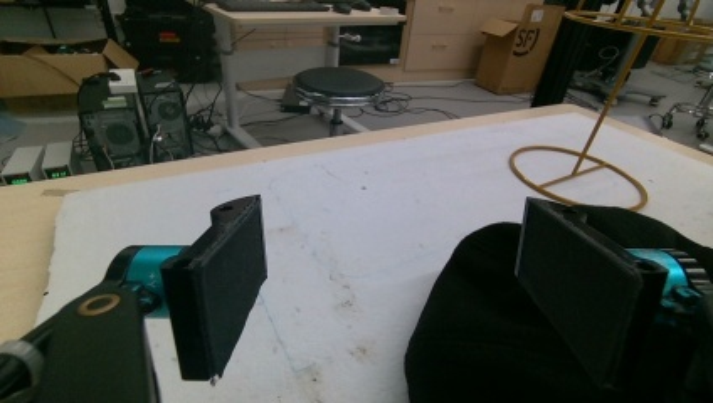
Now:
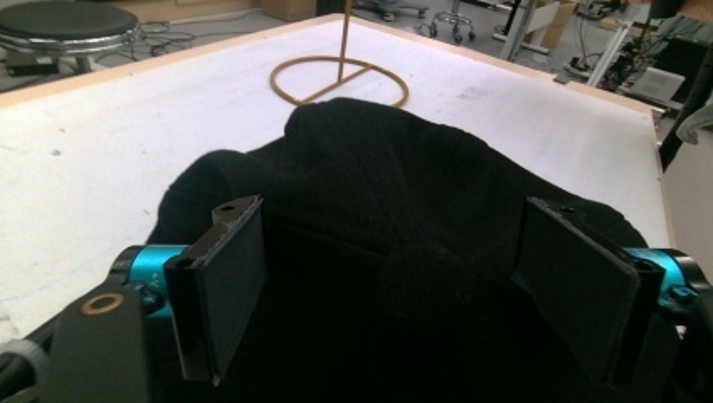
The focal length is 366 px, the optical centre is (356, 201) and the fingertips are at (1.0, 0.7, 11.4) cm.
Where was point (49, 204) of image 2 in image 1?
[363, 222]
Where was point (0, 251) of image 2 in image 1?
[341, 245]
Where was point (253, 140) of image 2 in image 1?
[495, 210]
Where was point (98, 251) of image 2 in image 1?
[393, 262]
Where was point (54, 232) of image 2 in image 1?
[367, 242]
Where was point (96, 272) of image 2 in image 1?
[393, 276]
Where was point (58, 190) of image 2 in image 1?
[367, 214]
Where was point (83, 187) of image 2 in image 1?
[381, 216]
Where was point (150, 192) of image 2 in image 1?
[423, 232]
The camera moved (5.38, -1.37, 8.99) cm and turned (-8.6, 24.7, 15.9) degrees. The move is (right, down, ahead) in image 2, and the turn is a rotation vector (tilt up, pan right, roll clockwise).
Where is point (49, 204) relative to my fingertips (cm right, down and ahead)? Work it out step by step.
Same point in image 1: (363, 222)
Lens distortion: small
With the camera's turn undone = (363, 222) rotated by (8.6, -24.7, -15.9) degrees = (196, 187)
Disparity in x = 196 - 49 = 147 px
Pixels from centre = 196 - 356 = -160 px
Depth = (focal length * move right - pixels from centre * move ahead) / disparity = (366 * 5.38 - (-160) * 8.99) / 147 = (1969.08 - (-1438.4)) / 147 = 3407.48 / 147 = 23.2 cm
Right of the camera ≈ -19.7 cm
Down from the camera ≈ 0.2 cm
From the fingertips = (right, down, depth) - fingertips = (-19.7, 0.2, 23.2) - (1.0, 0.7, 11.4) = (-20.7, -0.5, 11.8) cm
Would closing now pinch that exact spot? no
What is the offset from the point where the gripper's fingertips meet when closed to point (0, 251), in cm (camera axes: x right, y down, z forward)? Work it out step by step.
Same point in image 1: (341, 245)
Lens distortion: small
With the camera's turn undone = (341, 245) rotated by (8.6, -24.7, -15.9) degrees = (179, 218)
Disparity in x = 179 - 0 = 179 px
Pixels from centre = 179 - 356 = -177 px
Depth = (focal length * move right - pixels from centre * move ahead) / disparity = (366 * 5.38 - (-177) * 8.99) / 179 = (1969.08 - (-1591.23)) / 179 = 3560.31 / 179 = 19.9 cm
Right of the camera = (x - centre x) * depth / focal length = (0 - 356) * 19.9 / 366 = -19.4 cm
Down from the camera = (y - centre y) * depth / focal length = (251 - 201) * 19.9 / 366 = 2.7 cm
From the fingertips = (right, down, depth) - fingertips = (-19.4, 2.7, 19.9) - (1.0, 0.7, 11.4) = (-20.4, 2.0, 8.5) cm
Would closing now pinch that exact spot? no
